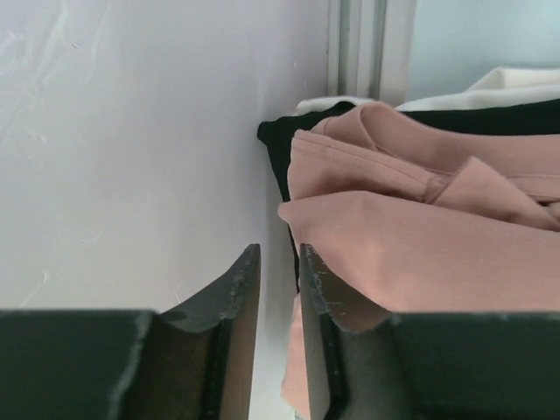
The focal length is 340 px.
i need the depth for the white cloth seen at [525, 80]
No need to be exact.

16 cm.

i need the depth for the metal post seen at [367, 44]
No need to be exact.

24 cm.

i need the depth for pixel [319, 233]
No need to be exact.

16 cm.

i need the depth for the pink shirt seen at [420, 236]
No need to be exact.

13 cm.

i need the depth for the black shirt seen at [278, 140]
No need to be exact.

22 cm.

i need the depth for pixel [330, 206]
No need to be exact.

16 cm.

